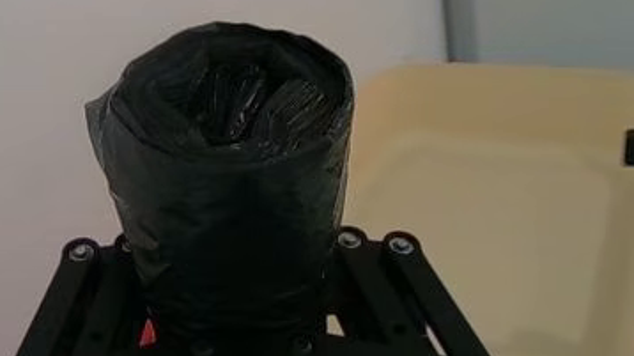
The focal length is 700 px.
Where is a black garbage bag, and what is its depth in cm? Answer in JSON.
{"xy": [257, 165], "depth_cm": 10.4}
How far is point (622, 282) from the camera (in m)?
0.441
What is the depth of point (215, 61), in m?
0.134
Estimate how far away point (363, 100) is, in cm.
61.2
